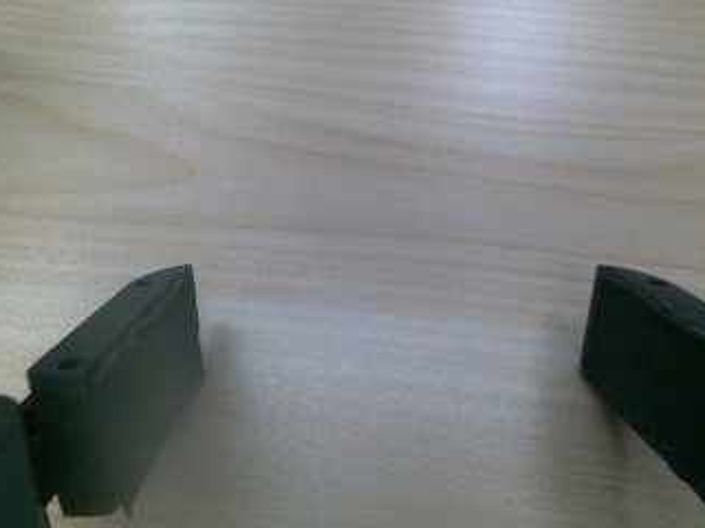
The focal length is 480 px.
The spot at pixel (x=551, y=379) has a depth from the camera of 10.2 centimeters.
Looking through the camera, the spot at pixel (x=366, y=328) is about 10.7 centimeters away.
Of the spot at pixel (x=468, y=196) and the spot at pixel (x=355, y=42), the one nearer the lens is the spot at pixel (x=468, y=196).
